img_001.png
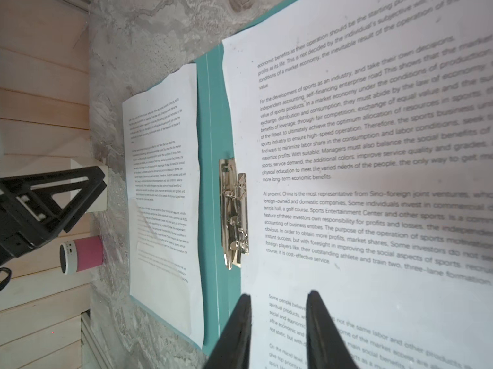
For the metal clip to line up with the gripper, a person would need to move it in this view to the right.
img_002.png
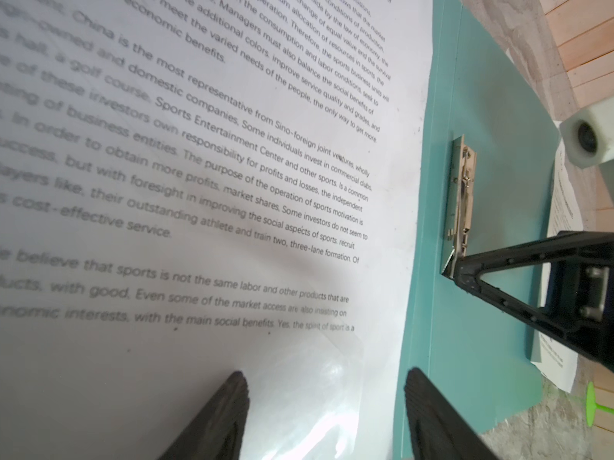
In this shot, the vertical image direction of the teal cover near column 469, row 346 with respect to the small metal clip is down.
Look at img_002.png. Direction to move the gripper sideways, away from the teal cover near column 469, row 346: left.
